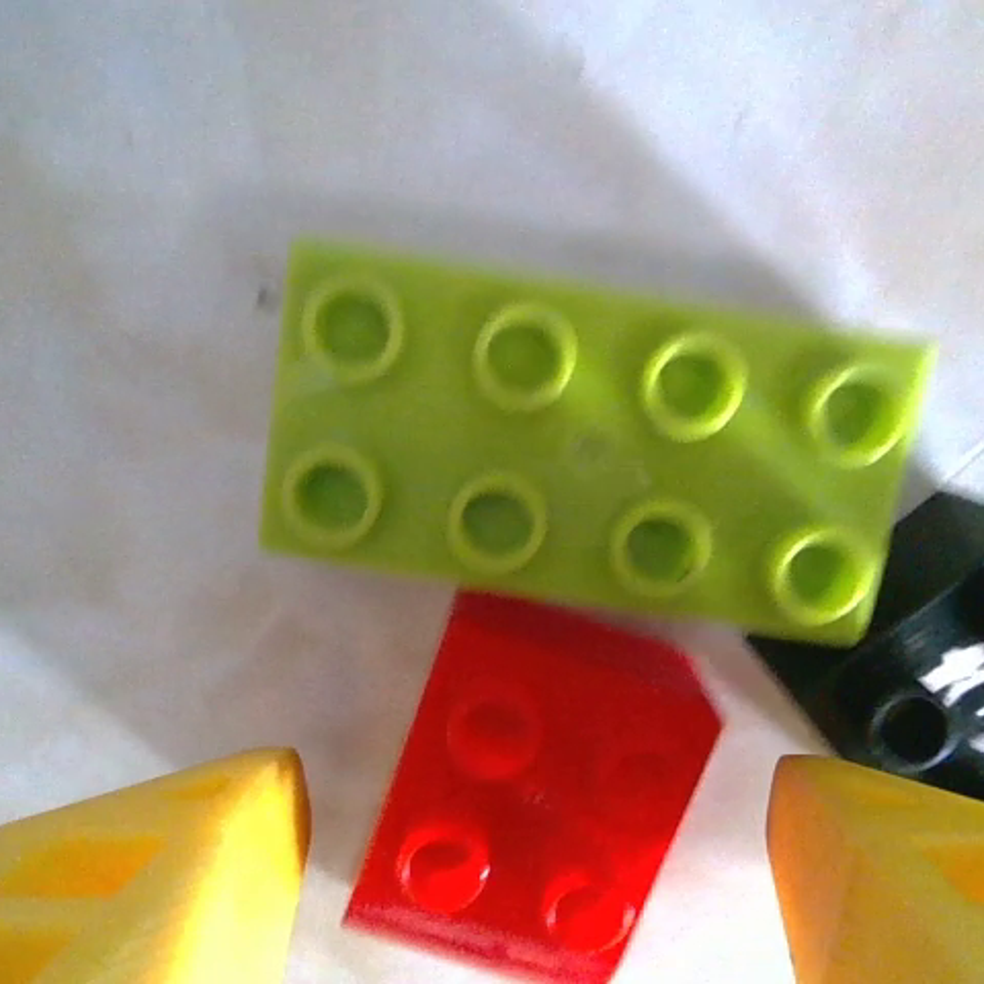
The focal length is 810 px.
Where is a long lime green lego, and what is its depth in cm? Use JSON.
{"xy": [515, 435], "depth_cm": 7.8}
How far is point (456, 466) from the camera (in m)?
0.079
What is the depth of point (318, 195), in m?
0.094
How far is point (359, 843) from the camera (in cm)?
10.8
